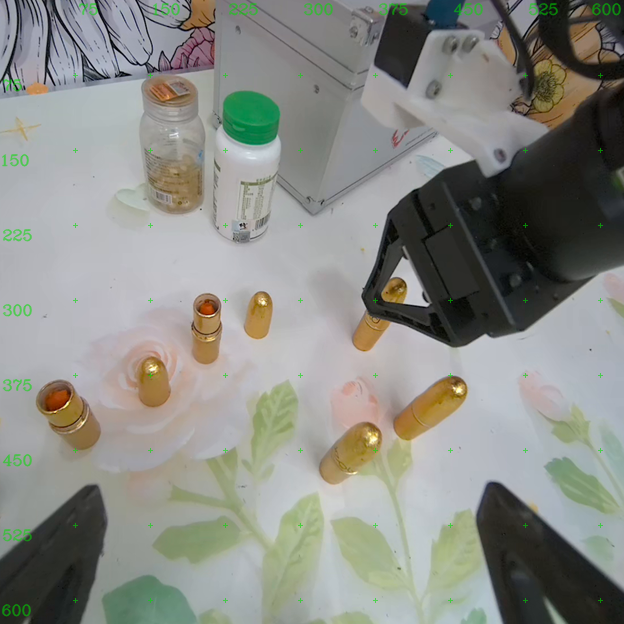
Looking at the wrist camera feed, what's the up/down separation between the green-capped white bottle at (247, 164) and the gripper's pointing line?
0.040 m up.
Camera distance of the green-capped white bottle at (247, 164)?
It's roughly 0.278 m from the lens.
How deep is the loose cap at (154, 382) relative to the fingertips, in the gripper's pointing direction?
Roughly 0.122 m.
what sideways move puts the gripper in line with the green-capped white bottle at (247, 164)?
Looks like 0.036 m to the left.
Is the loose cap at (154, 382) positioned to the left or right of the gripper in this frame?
Hmm, left.
